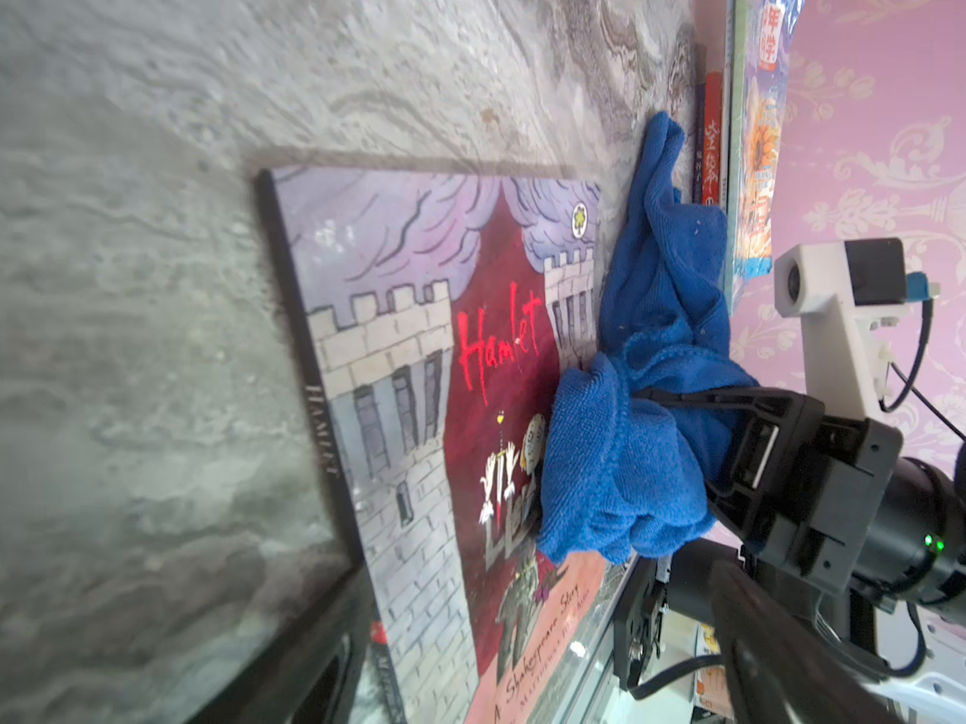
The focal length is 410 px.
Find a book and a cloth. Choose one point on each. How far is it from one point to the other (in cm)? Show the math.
Book: at (437, 269), depth: about 11.4 cm
Cloth: at (630, 456), depth: about 16.3 cm
Gap in the image plane: about 8.8 cm
Depth gap = 16.3 - 11.4 = 4.9 cm
Straight-line distance = sqrt(gap in the image plane^2 + depth gap^2) = sqrt(8.8^2 + 4.9^2) = 10.1 cm
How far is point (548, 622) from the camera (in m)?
0.200
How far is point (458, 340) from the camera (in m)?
0.123
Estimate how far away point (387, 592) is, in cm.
10.8
